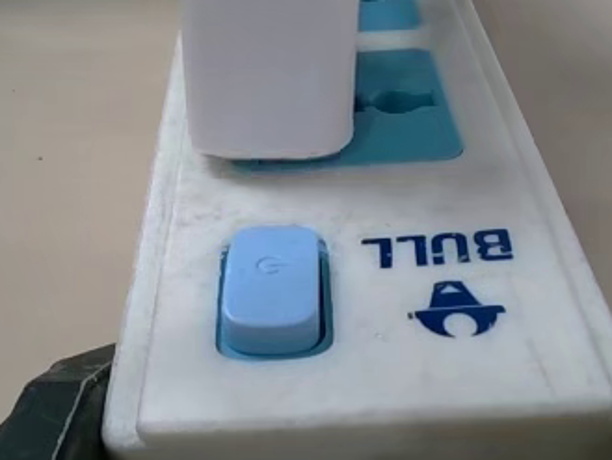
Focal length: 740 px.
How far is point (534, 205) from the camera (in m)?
0.091
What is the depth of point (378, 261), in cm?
8.6
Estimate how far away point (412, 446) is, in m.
0.072
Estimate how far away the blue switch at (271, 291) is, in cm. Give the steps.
True size ≈ 1.1 cm
Edges: (220, 289), (326, 294)
Apparent size = √((326 − 220)² + (294 − 289)²) = 106 px
Distance from the camera = focal length × true size / apparent size = 740 × 1.1 / 106 = 7.7 cm
